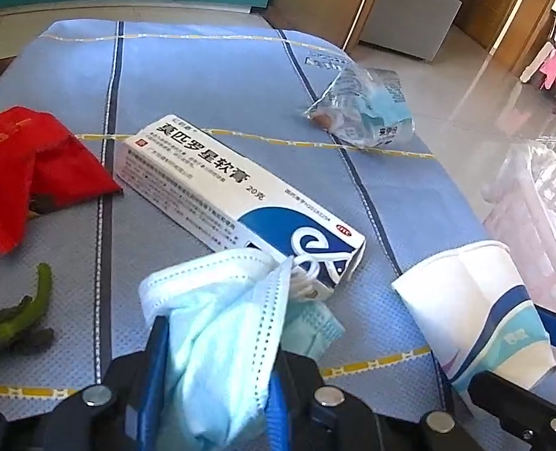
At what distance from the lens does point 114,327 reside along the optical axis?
0.135 meters

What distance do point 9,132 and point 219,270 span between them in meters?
0.120

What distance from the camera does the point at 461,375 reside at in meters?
0.147

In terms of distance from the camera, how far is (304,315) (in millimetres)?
126

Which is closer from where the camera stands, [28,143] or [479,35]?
[28,143]

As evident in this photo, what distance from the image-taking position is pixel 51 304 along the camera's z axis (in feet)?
0.428

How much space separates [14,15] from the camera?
1.015 m

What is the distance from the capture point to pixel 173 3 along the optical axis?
133.1cm

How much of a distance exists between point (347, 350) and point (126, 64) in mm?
252

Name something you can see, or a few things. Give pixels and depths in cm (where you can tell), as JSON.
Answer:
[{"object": "clear plastic wrapper", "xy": [367, 107]}, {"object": "white ointment box", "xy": [234, 191], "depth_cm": 17.3}, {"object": "crumpled light-blue face mask", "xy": [222, 324], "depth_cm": 9.6}, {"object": "red packet", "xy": [17, 167], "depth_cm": 13.1}]

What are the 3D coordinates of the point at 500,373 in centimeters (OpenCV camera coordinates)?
(10.4, 6.4, 13.7)

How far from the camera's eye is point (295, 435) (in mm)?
68

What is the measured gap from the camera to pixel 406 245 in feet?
0.717

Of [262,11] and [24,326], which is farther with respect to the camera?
[262,11]

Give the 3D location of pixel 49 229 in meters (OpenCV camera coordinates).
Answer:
(-0.107, 0.001, 0.151)

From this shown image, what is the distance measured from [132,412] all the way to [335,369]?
10.9cm

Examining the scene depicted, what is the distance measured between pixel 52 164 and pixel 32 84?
0.389 ft

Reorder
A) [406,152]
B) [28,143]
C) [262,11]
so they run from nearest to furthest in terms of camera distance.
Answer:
[28,143], [406,152], [262,11]
